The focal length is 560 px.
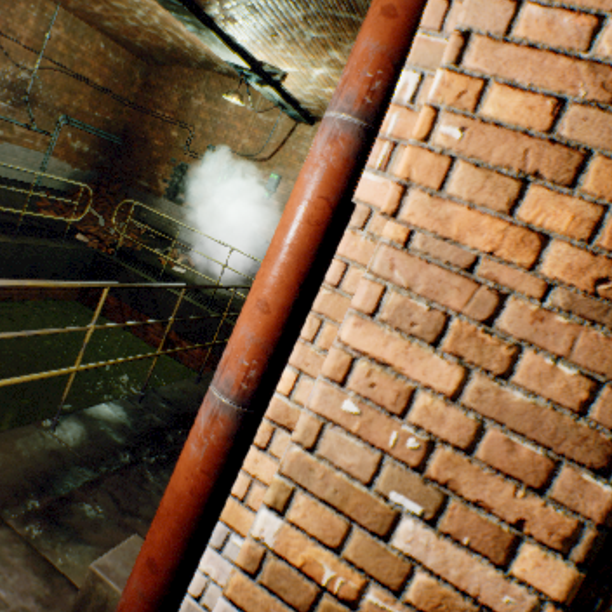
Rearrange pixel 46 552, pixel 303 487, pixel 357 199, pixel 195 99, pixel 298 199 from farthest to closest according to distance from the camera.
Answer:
pixel 195 99, pixel 46 552, pixel 298 199, pixel 357 199, pixel 303 487

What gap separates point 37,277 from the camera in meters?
10.1

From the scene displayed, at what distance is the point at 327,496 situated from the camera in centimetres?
145

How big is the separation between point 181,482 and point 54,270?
9.74m

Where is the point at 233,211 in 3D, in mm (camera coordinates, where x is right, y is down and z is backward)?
(-1752, -2282, -12902)

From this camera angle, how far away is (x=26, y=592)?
8.51 feet

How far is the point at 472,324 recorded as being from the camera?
134 centimetres

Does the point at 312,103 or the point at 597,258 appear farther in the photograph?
the point at 312,103

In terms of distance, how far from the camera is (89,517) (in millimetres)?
3509

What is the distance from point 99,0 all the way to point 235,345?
415 inches

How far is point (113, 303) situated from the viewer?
11.3 meters

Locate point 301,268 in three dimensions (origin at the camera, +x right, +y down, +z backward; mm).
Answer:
(-24, -129, -1814)

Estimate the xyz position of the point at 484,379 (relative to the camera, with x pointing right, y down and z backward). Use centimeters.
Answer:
(38, 15, -134)

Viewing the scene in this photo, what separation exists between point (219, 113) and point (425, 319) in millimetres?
12711

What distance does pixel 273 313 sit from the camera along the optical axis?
6.02 ft

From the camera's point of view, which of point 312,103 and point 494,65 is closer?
point 494,65

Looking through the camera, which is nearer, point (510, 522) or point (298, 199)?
point (510, 522)

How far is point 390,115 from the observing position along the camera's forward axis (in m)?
1.60

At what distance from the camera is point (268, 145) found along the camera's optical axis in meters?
12.6

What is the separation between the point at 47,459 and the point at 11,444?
30cm

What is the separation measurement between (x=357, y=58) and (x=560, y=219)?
2.83 ft

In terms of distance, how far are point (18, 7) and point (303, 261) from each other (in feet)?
36.0

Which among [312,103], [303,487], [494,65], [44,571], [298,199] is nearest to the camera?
[494,65]
